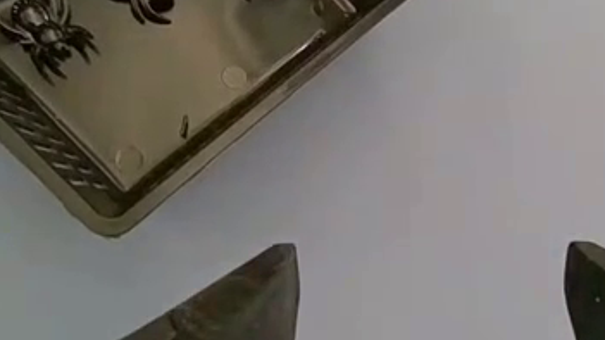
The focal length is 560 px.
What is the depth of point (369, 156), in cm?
24.7
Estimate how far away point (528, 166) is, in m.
0.28
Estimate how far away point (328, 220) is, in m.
0.23
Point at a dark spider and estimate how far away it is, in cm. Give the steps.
Position in the image: (40, 28)
Endpoints: (21, 44), (69, 10)
Apparent span = sqrt((69 - 21)^2 + (44 - 10)^2) = 59 px
Actual span: about 2.1 cm
Distance from the camera = focal length * actual span / apparent span = 560 * 2.1 / 59 = 19.9 cm
